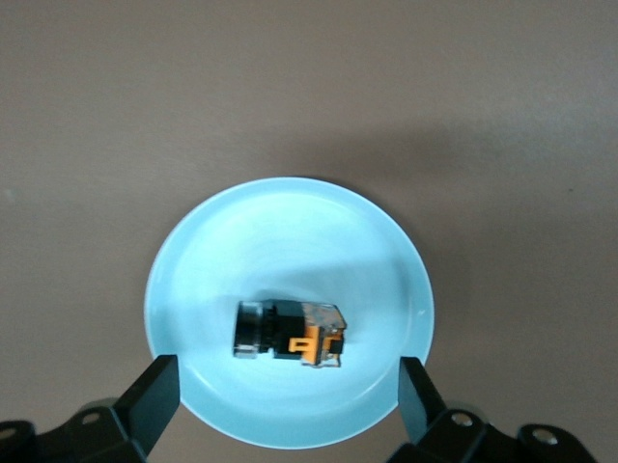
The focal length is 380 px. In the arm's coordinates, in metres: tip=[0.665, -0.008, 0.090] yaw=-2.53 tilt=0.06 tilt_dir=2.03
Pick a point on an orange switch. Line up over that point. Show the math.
Orange switch: at (290, 333)
Spot straight below the gripper: (295, 326)
Error right in the image ≈ -0.003 m
Error up in the image ≈ -0.004 m
Image right, in the arm's axes = (cos(yaw), sin(yaw)) = (cos(-2.53), sin(-2.53)) = (-0.819, -0.574)
Image up, in the arm's axes = (-sin(yaw), cos(yaw)) = (0.574, -0.819)
Move = error right * image right + error up * image up = -0.003 * (-0.819, -0.574) + (-0.004) * (0.574, -0.819) = (0.000, 0.005) m
Target = tip + move = (0.665, -0.008) + (0.000, 0.005) = (0.665, -0.003) m
Distance to move = sqrt(0.000^2 + 0.005^2) = 0.005 m
Lined up to begin with (within 0.02 m)? 0.005 < 0.02, so yes
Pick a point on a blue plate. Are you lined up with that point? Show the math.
Blue plate: at (290, 231)
Spot straight below the gripper: (295, 326)
Error right in the image ≈ -0.003 m
Error up in the image ≈ 0.053 m
Image right, in the arm's axes = (cos(yaw), sin(yaw)) = (cos(-2.53), sin(-2.53)) = (-0.819, -0.574)
Image up, in the arm's axes = (-sin(yaw), cos(yaw)) = (0.574, -0.819)
Move = error right * image right + error up * image up = -0.003 * (-0.819, -0.574) + 0.053 * (0.574, -0.819) = (0.033, -0.042) m
Target = tip + move = (0.665, -0.008) + (0.033, -0.042) = (0.698, -0.050) m
Distance to move = sqrt(0.033^2 + (-0.042)^2) = 0.053 m
Lined up (within 0.02 m)? 0.053 >= 0.02, so no
